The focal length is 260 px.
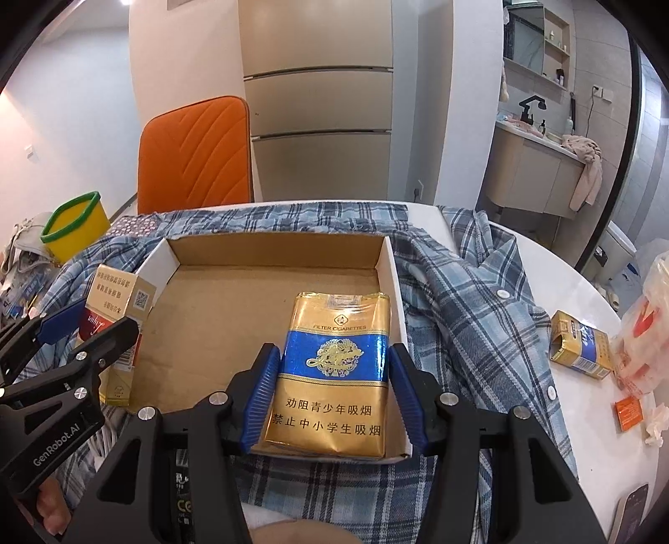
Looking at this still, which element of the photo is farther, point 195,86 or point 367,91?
point 195,86

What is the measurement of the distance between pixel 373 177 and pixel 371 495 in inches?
38.97

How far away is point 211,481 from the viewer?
40mm

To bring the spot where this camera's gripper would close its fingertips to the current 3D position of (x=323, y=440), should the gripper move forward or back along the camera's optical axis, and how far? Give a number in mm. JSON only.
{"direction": "back", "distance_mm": 37}

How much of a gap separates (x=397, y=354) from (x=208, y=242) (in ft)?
0.735

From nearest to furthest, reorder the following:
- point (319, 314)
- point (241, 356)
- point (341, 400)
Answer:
point (341, 400) < point (319, 314) < point (241, 356)

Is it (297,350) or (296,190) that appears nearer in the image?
(297,350)

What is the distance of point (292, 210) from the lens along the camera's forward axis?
35.1cm

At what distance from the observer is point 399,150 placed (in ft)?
4.414

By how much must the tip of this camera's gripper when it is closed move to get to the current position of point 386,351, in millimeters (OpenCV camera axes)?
(23, -4, -14)

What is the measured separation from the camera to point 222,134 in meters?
0.378

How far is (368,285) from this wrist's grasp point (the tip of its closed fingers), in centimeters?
12.0

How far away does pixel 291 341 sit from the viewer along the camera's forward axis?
0.121m

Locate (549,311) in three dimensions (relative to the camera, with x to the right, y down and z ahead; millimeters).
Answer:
(237, 32, 208)

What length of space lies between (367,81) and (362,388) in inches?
36.52

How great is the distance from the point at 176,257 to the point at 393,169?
56.97 inches

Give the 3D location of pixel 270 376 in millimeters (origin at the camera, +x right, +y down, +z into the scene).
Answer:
(-26, 39, 99)

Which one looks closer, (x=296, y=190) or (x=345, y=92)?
(x=345, y=92)

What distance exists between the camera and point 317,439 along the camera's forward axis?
9.3 cm

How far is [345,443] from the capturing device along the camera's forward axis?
3.58 inches

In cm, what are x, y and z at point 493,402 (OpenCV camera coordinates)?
(10.0, 7.5, 12.5)

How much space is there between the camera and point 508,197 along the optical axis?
41.04 inches

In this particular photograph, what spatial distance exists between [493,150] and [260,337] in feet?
4.374

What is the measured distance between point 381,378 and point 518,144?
4.202ft

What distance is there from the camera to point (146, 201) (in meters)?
0.488

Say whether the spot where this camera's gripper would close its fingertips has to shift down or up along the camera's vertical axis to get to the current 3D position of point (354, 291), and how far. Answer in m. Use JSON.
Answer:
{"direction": "up", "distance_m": 0.028}

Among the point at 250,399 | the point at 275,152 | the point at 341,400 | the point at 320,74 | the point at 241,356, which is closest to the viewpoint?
the point at 250,399
